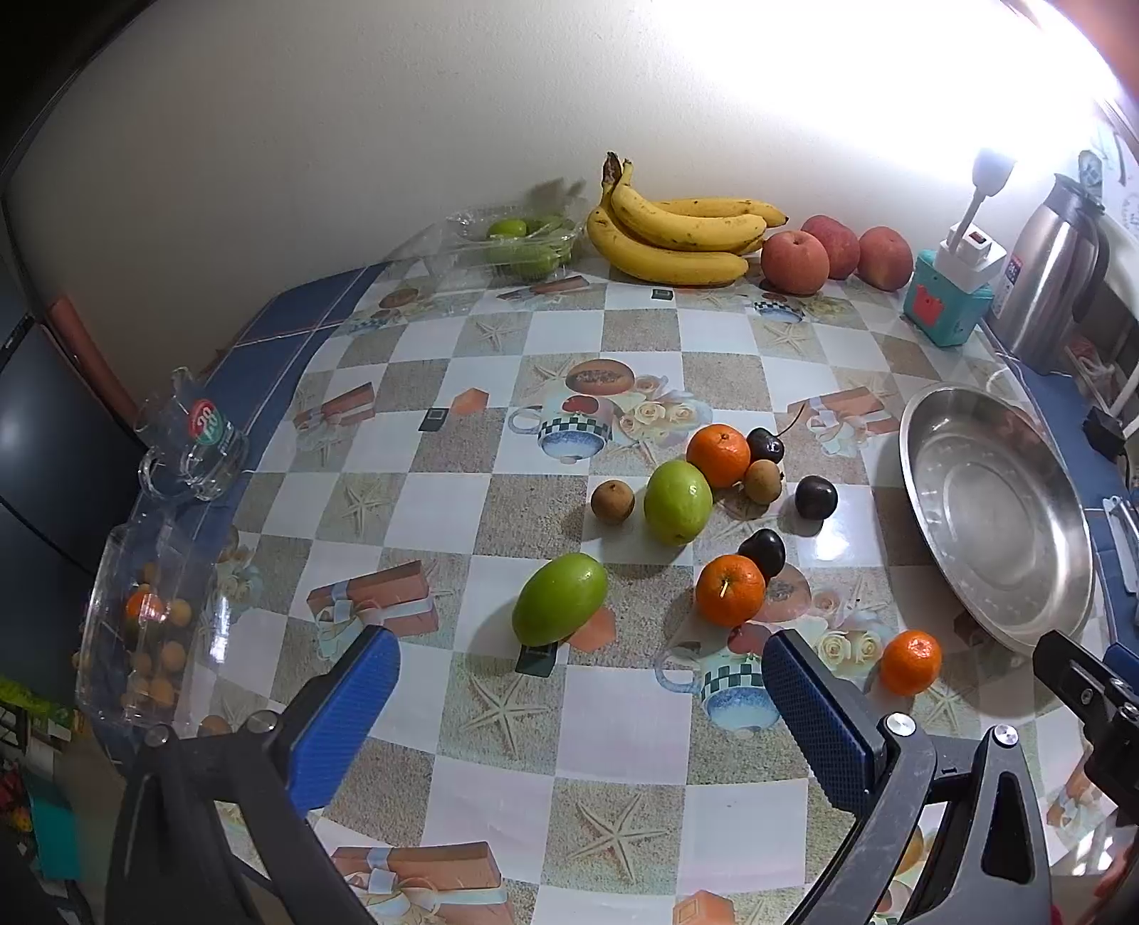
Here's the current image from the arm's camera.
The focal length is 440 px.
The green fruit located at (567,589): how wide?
3.5 cm
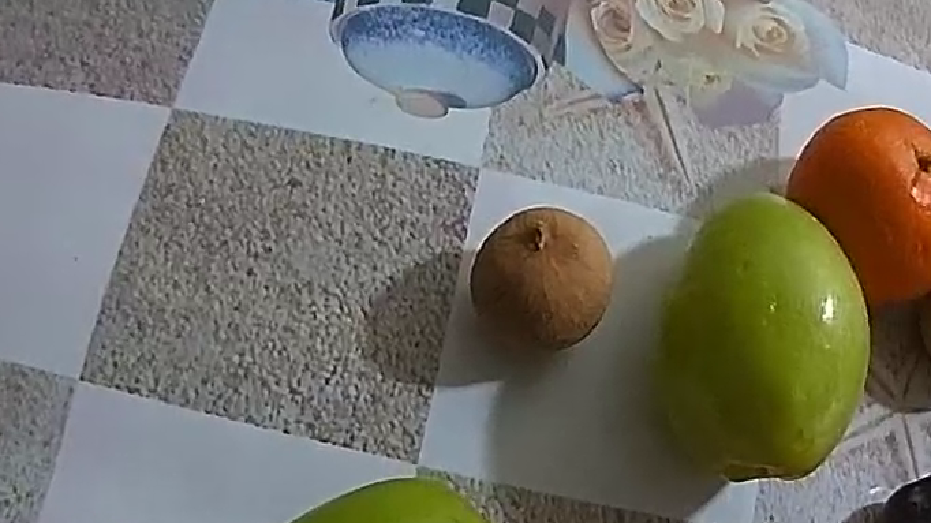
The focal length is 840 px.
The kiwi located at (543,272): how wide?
2.4 cm
